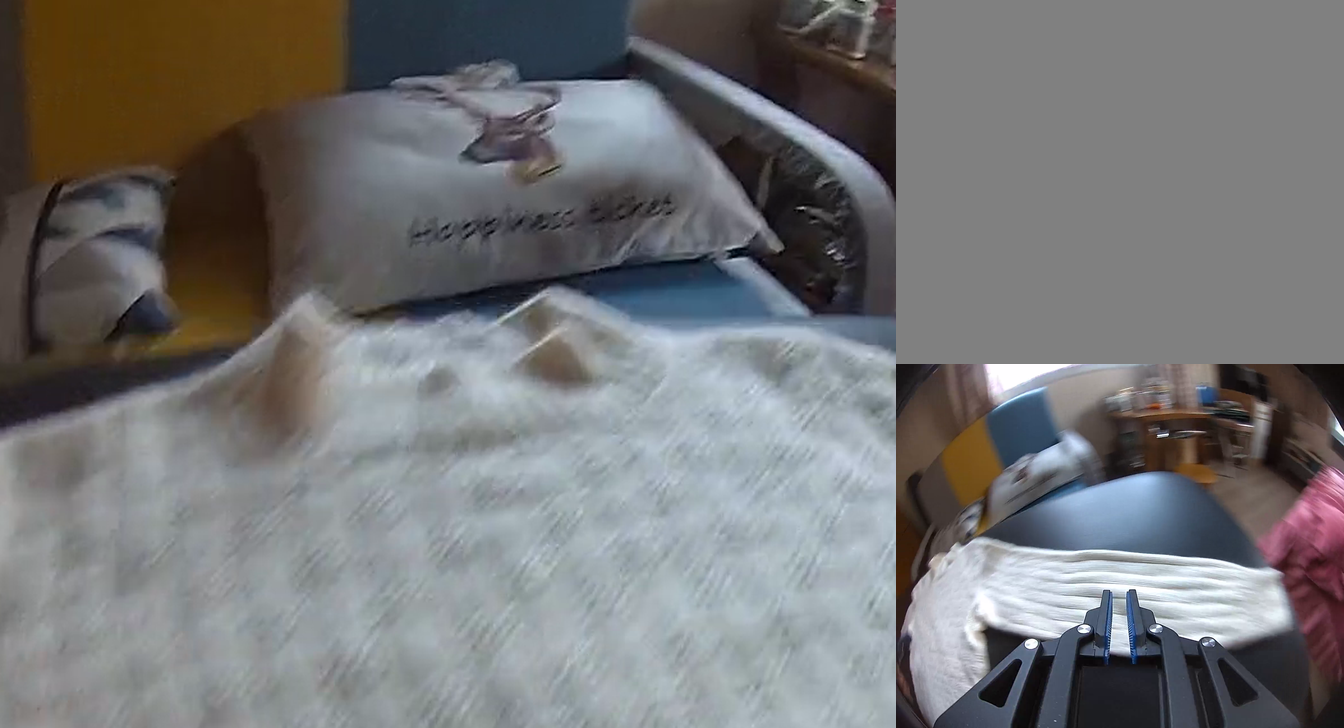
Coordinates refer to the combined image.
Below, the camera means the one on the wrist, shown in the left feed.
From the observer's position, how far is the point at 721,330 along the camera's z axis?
344 millimetres

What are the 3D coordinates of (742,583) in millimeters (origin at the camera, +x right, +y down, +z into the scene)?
(91, 67, 225)

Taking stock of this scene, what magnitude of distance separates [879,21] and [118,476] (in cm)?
136.7

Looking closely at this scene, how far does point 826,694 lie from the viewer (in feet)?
0.620

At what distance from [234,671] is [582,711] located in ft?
0.316

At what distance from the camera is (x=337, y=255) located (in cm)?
73.5

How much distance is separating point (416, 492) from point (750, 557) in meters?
0.112

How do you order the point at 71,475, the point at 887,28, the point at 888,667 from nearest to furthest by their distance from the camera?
1. the point at 888,667
2. the point at 71,475
3. the point at 887,28

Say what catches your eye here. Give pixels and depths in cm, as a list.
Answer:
- cream knitted sweater (470,586): 22.5 cm

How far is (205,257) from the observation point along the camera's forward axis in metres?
0.863

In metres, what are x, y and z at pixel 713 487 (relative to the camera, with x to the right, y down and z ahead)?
(0.093, 0.042, 0.262)

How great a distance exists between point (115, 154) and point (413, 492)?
0.796 meters

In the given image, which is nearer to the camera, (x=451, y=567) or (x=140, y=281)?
(x=451, y=567)

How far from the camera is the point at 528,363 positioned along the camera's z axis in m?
0.314

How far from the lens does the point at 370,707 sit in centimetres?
19.1

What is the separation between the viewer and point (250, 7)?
85.1 centimetres

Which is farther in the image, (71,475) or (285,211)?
(285,211)

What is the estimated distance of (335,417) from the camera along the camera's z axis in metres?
0.286
